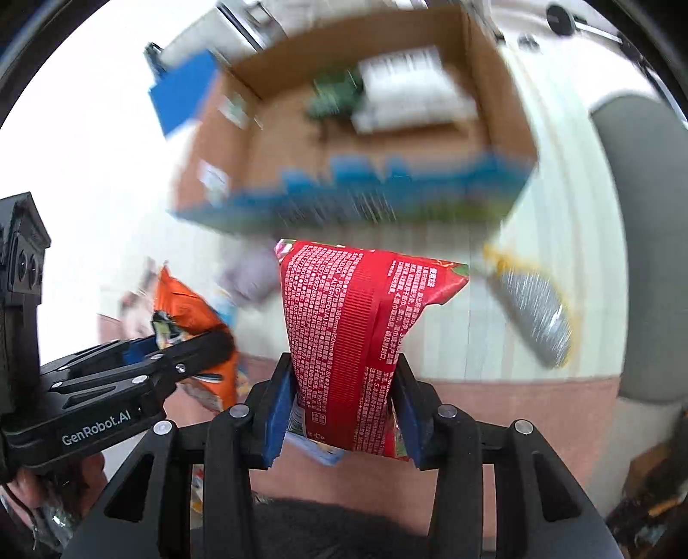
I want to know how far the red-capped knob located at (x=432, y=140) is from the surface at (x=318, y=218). I can't answer that: there isn't a red-capped knob in the photo.
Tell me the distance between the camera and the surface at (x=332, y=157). The camera is 29.6cm from the surface at (x=332, y=157).
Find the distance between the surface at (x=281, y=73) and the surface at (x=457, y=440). I'd say 42.5cm.
